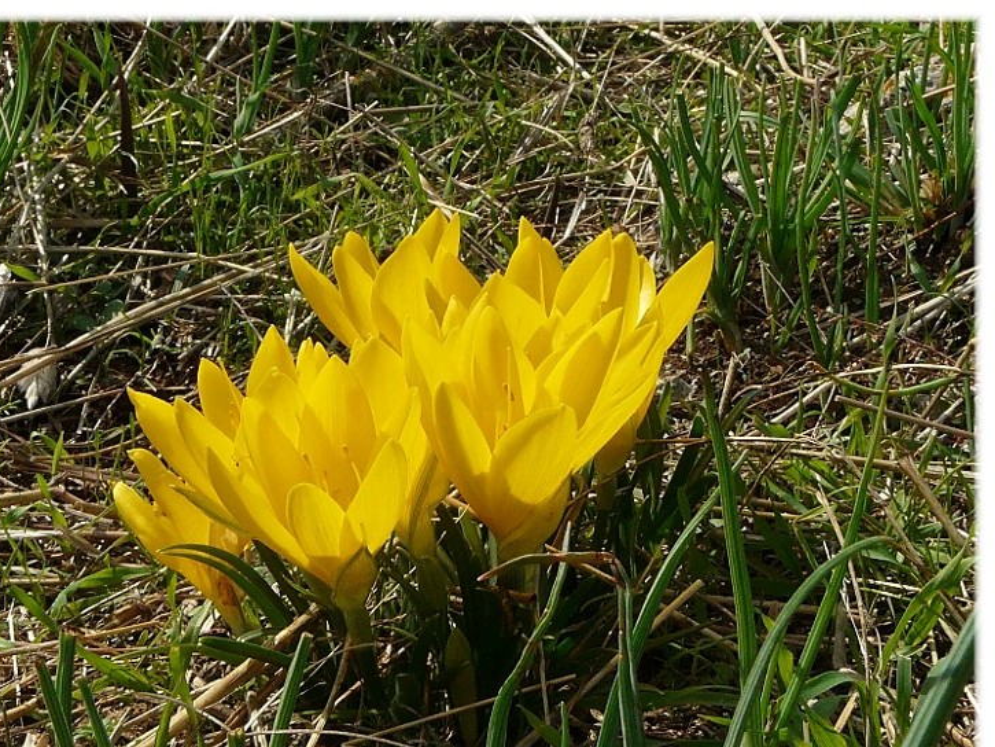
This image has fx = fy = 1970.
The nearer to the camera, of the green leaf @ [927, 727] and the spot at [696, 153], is the green leaf @ [927, 727].
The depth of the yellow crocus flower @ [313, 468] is 342mm.
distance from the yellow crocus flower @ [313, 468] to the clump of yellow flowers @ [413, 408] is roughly 21mm
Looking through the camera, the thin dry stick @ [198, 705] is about 379mm away.
